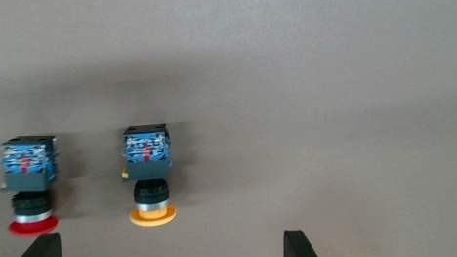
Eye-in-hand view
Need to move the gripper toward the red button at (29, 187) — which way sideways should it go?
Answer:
left
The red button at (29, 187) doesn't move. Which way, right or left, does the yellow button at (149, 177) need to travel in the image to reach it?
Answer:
left
